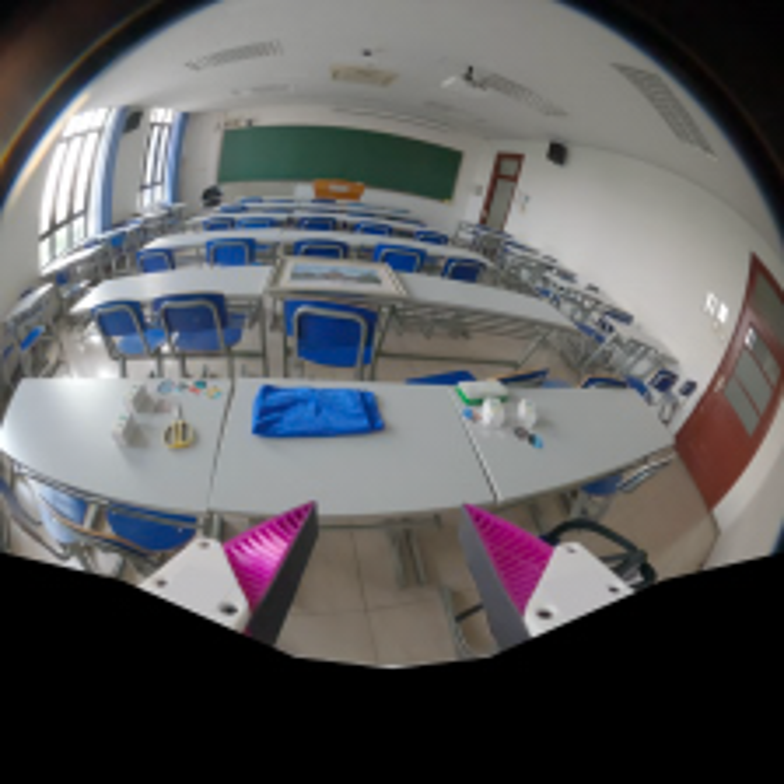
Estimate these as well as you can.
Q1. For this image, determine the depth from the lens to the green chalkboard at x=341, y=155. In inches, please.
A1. 203.5 in

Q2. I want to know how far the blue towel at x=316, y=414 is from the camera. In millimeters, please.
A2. 700 mm

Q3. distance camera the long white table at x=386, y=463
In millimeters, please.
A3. 655 mm

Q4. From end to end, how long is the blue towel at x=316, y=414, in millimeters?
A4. 305 mm

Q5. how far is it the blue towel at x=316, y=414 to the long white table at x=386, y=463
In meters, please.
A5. 0.199 m

